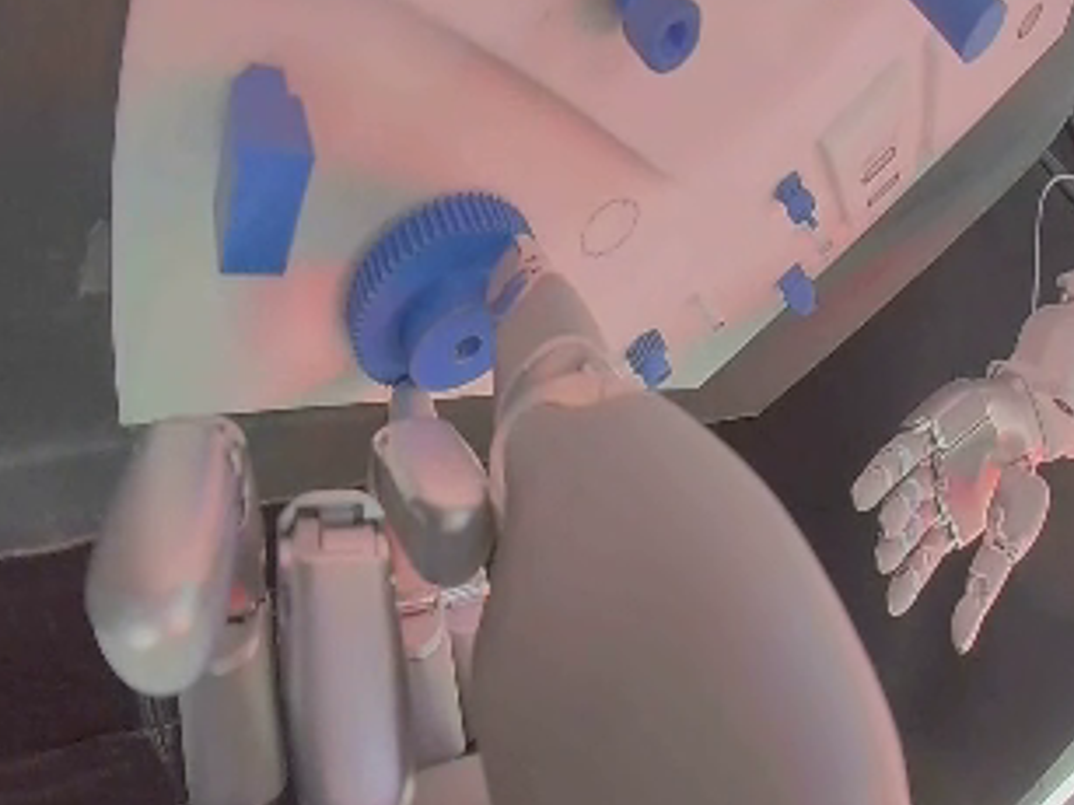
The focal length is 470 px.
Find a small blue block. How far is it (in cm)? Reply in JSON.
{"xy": [264, 145], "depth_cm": 5.8}
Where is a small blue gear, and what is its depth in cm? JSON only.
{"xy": [418, 309], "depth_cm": 12.0}
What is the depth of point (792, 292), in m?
0.28
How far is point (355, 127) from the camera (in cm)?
8.7
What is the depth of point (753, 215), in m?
0.20
